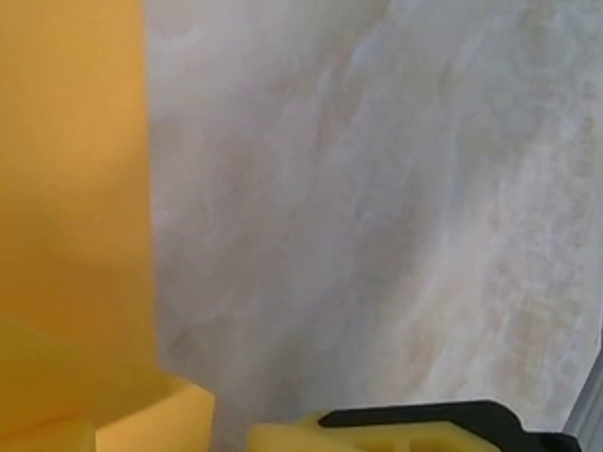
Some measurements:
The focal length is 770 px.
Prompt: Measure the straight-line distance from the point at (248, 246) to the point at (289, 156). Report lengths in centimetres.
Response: 2.2 cm.

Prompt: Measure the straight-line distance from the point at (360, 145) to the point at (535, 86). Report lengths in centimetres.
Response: 14.9 cm.

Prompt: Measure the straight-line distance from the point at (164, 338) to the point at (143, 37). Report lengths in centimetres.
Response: 5.5 cm.

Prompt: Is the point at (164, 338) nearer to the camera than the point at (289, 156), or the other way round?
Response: The point at (164, 338).

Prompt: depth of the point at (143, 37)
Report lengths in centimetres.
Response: 11.8 cm.

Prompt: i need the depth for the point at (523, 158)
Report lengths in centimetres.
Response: 31.6 cm.

